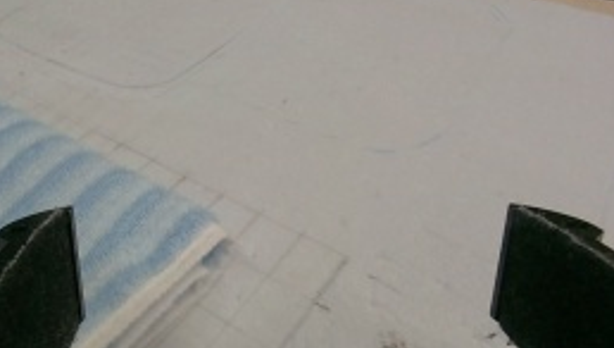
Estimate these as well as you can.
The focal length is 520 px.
Prompt: I'd like to know which is nearer the camera: pixel (220, 232) or pixel (550, 146).
Response: pixel (220, 232)

Prompt: I'd like to know which is nearer the camera: pixel (610, 189) or pixel (360, 332).
Response: pixel (360, 332)

Prompt: What distance is pixel (436, 84) from the camera at (inches)?
Response: about 11.3 inches

Prompt: what is distance of pixel (77, 53) to the camera
(in inches)
Response: about 11.4 inches

Prompt: What's the depth of pixel (312, 67) in this frame (inches)?
Response: about 11.5 inches

